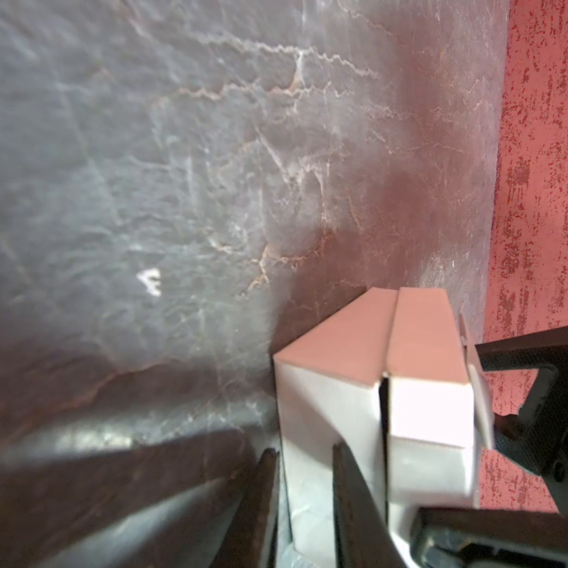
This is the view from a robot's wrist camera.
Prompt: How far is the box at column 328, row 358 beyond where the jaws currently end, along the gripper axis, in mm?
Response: 12

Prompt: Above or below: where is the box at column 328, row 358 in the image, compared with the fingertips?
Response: above

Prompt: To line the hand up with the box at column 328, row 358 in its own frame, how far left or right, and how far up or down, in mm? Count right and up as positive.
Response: [6, 27]

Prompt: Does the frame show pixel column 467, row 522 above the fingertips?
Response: no

